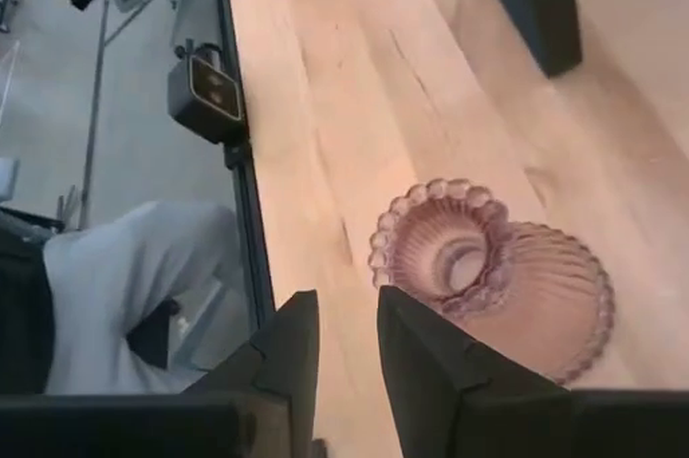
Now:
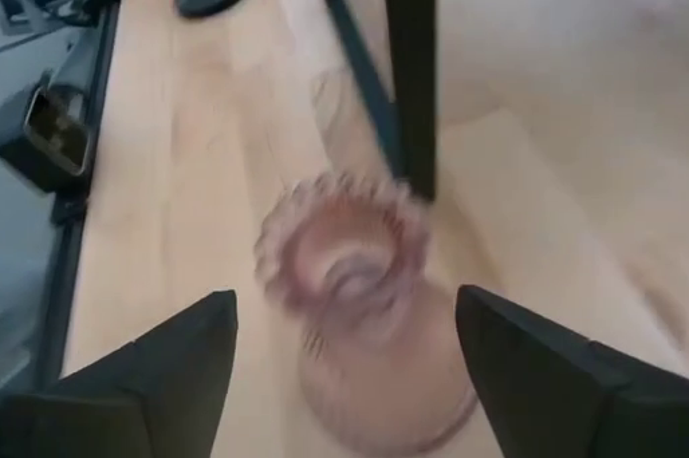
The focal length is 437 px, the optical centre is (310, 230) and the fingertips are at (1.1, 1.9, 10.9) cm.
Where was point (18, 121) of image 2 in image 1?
[186, 88]
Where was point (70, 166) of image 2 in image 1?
[230, 118]
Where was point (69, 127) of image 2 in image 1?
[220, 82]
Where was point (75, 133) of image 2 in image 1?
[226, 86]
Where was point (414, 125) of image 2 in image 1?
out of view
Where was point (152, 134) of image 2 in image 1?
[285, 68]
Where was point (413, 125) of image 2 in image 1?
out of view
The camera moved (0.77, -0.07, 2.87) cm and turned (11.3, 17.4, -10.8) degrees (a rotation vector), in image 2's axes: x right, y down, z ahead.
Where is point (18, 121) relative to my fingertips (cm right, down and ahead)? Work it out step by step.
In image 1: (186, 88)
Lens distortion: too large to triangulate
Depth ≈ 24.4 cm
Right of the camera ≈ -16.5 cm
Down from the camera ≈ -6.2 cm
Offset = (right, down, depth) - fingertips = (-16.5, -6.2, 24.4) - (1.1, 1.9, 10.9) = (-17.6, -8.1, 13.5) cm
Between the fingers? no
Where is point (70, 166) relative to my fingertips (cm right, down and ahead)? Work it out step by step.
In image 1: (230, 118)
Lens distortion: small, but the point shifts too little to triangulate reliably
Depth ≈ 26.5 cm
Right of the camera = (x - centre x) · depth / focal length = (70 - 310) · 26.5 / 437 = -14.6 cm
Down from the camera = (y - centre y) · depth / focal length = (166 - 230) · 26.5 / 437 = -3.9 cm
Offset = (right, down, depth) - fingertips = (-14.6, -3.9, 26.5) - (1.1, 1.9, 10.9) = (-15.7, -5.8, 15.6) cm
Between the fingers? no
